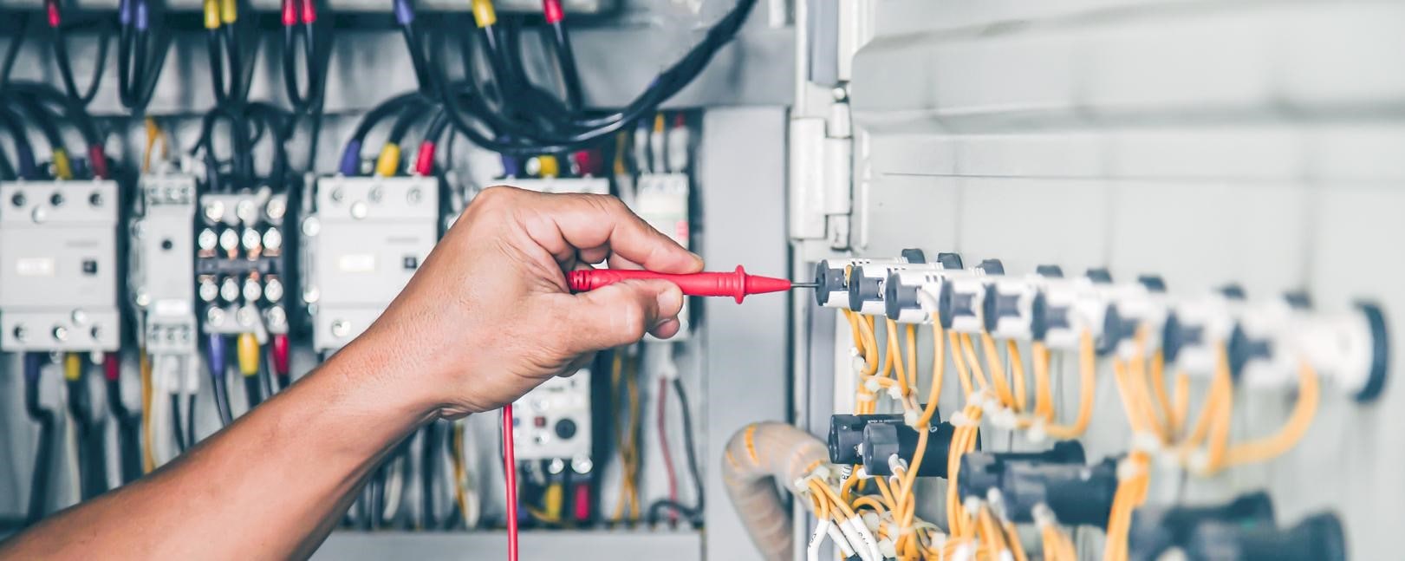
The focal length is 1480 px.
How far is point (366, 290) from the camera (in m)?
0.854
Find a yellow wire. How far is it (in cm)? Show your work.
Pixel: (146, 415)
Opposite edges: (145, 348), (148, 472)
Apparent span = √((148 - 145)² + (472 - 348)²) = 124 px
Physical span ≈ 7.5 cm
Distance from the camera = focal length × physical span / apparent span = 1480 × 7.5 / 124 = 89.5 cm
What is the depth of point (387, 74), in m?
0.851
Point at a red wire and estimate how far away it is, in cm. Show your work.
Pixel: (666, 446)
Opposite edges: (660, 377), (674, 524)
Apparent span = √((674 - 660)² + (524 - 377)²) = 148 px
Physical span ≈ 9.1 cm
Distance from the camera = focal length × physical span / apparent span = 1480 × 9.1 / 148 = 91.0 cm
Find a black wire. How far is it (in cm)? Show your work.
Pixel: (41, 441)
Opposite edges: (35, 353), (41, 518)
Apparent span = √((41 - 35)² + (518 - 353)²) = 165 px
Physical span ≈ 10.1 cm
Distance from the camera = focal length × physical span / apparent span = 1480 × 10.1 / 165 = 90.6 cm
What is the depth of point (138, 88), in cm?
82.8
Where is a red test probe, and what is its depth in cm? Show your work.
Pixel: (687, 283)
Opposite edges: (567, 277), (814, 285)
Apparent span = √((814 - 567)² + (285 - 277)²) = 247 px
Physical span ≈ 10.6 cm
Distance from the camera = focal length × physical span / apparent span = 1480 × 10.6 / 247 = 63.5 cm
